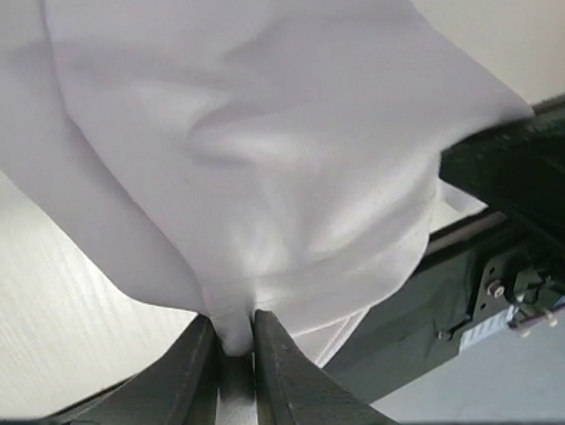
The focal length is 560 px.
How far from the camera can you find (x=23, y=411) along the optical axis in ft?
0.930

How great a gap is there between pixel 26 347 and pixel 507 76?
1.002ft

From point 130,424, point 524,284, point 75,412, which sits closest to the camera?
point 130,424

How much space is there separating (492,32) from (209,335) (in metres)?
0.266

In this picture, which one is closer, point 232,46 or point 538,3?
point 232,46

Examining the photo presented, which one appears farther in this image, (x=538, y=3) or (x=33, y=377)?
(x=538, y=3)

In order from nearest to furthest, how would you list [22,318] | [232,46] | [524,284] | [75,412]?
1. [232,46]
2. [22,318]
3. [75,412]
4. [524,284]

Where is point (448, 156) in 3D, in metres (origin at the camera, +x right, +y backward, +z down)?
(0.049, -0.176, -0.016)

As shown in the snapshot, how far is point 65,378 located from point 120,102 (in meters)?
0.174

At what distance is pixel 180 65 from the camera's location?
0.192 m

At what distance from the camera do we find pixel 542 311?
1.752ft

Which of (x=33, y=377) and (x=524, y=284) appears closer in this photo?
(x=33, y=377)

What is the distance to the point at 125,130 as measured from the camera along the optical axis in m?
0.180

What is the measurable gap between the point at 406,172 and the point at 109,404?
0.120 metres

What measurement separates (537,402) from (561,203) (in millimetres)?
619

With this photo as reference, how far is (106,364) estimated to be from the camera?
0.970 feet

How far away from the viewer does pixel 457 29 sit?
30.3cm

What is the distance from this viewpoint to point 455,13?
297mm

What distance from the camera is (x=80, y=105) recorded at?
0.182 metres

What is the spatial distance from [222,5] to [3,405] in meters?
0.227

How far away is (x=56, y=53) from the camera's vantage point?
18.2 centimetres

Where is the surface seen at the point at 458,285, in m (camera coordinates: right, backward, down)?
(0.133, -0.438, 0.057)

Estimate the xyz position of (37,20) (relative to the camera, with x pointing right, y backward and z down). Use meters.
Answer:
(-0.079, -0.180, -0.062)
